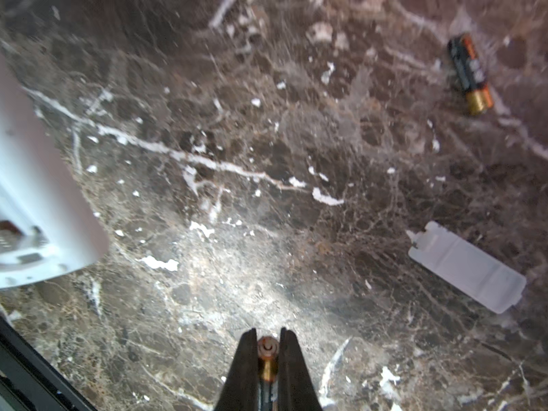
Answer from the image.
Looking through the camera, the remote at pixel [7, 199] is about 8.2 centimeters away.
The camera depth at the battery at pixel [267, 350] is 8.7 centimeters.
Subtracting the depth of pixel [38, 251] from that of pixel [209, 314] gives 7.9 centimeters.
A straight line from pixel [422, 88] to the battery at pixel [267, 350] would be 16.5 centimeters long.
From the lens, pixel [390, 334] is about 15.3 centimeters away.
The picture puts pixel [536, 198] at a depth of 14.1 centimeters.
